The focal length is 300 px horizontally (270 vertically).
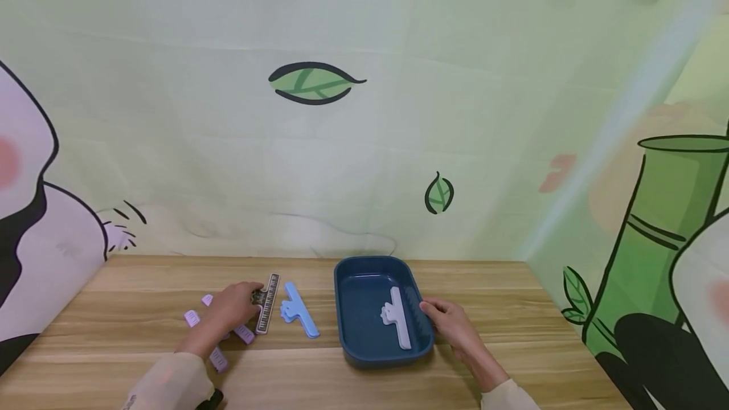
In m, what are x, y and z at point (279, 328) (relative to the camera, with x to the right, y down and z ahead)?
(-0.170, 0.260, 0.558)

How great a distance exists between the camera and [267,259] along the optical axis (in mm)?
705

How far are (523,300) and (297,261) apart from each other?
1.761 feet

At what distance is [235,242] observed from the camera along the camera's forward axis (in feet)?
2.152

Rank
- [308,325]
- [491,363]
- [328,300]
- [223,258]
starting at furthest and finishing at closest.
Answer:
[223,258] > [328,300] > [308,325] > [491,363]

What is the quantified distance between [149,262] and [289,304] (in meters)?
0.354

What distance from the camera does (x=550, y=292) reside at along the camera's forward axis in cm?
69.8

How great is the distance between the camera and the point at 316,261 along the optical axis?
71.6 cm

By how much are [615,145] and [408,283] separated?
48.5 centimetres

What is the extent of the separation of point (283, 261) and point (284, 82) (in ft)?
1.479

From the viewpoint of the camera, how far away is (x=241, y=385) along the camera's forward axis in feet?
1.513

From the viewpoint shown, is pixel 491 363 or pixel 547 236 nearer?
pixel 491 363

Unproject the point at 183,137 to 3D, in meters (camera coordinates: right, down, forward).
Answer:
(-0.303, -0.123, 0.482)

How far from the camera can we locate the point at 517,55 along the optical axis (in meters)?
0.441

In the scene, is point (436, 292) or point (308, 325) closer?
point (308, 325)

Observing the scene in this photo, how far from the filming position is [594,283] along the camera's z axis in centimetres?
58.8

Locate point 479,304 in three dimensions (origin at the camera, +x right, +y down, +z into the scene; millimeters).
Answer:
(245, 246, 656)

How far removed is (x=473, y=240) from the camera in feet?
2.350

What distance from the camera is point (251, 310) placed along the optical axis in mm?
516

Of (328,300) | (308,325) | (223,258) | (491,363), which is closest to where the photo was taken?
(491,363)

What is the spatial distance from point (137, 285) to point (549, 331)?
86.0 centimetres

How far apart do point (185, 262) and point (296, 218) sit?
0.296 metres
